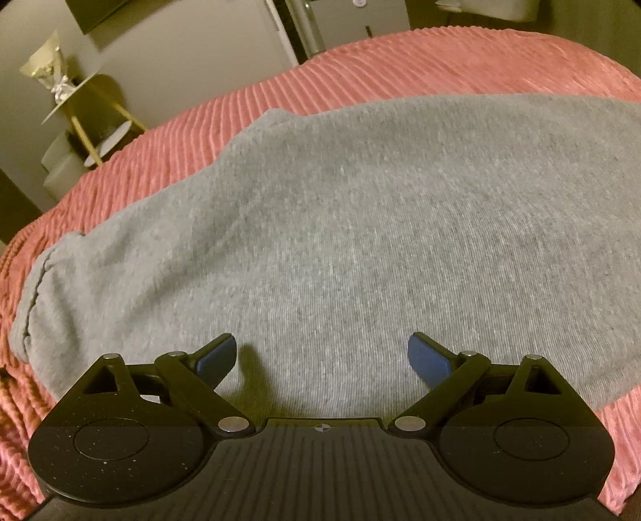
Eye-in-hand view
Prompt: Of the bedspread at pixel [461, 60] and the pants at pixel [361, 225], which has the smaller depth?
Response: the pants

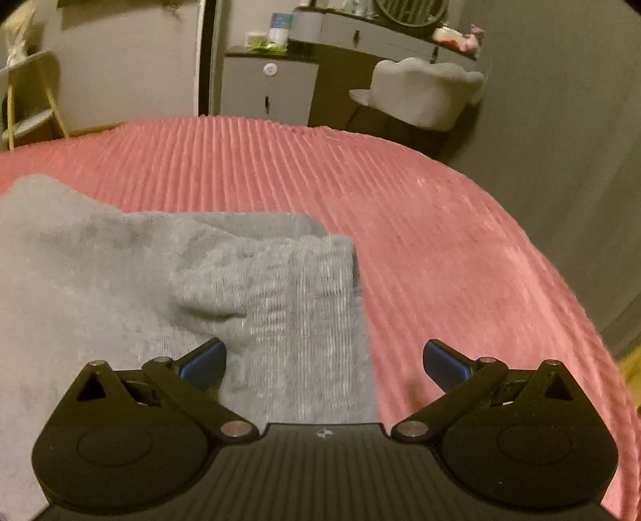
Prompt: Of the padded chair at pixel [424, 92] and the spot at pixel [414, 139], which has the smaller depth?
Response: the padded chair at pixel [424, 92]

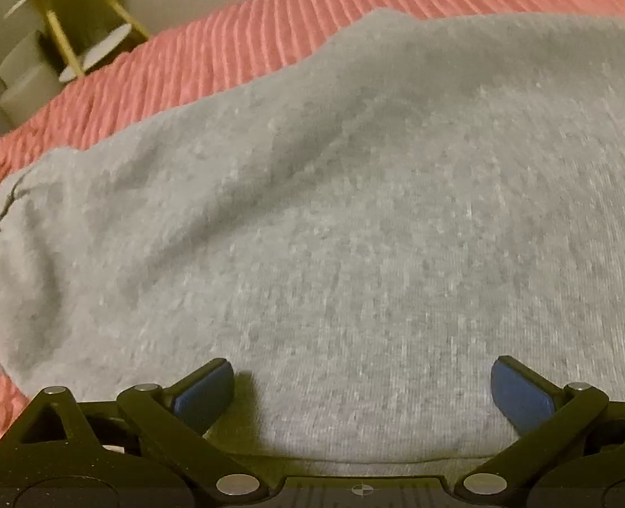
Prompt: Of the gold tiered side table at pixel [61, 40] and the pink ribbed bedspread at pixel [276, 31], which has the smaller depth?
Response: the pink ribbed bedspread

